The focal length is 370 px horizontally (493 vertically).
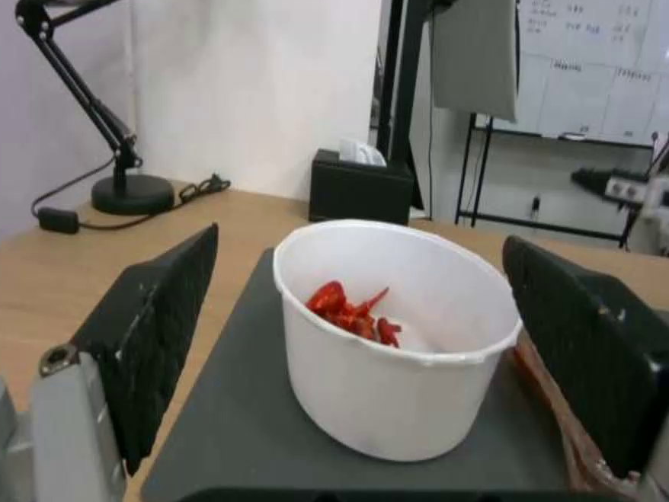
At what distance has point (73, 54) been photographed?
0.751 meters

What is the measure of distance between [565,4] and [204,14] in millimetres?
2677

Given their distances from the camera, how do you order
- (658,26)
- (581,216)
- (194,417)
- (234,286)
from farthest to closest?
1. (581,216)
2. (658,26)
3. (234,286)
4. (194,417)

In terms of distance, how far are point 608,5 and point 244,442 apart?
10.559 feet

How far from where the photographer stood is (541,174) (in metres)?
2.935

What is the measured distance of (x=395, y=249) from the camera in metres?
0.444

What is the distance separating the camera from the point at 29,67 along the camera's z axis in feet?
2.488

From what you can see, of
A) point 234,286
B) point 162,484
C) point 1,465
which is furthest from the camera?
point 234,286

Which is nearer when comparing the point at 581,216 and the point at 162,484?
the point at 162,484

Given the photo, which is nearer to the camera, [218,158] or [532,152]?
[218,158]

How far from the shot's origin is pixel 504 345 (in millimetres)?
266

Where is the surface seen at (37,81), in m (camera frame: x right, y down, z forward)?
(-0.630, -0.270, 0.766)

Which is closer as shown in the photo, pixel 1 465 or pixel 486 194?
pixel 1 465

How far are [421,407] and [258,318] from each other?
22.9 centimetres

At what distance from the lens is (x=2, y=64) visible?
2.479 feet

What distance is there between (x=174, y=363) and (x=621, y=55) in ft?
11.077

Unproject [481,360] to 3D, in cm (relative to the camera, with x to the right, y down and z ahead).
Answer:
(10.1, 5.6, 25.4)

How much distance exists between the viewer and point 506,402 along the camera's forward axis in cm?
36.9

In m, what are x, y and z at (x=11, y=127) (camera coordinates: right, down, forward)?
(-0.703, -0.202, 0.786)

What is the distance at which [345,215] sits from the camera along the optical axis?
2.369 ft

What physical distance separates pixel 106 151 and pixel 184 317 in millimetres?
865

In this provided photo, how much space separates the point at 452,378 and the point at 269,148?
0.653 m

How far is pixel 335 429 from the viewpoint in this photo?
0.964 feet
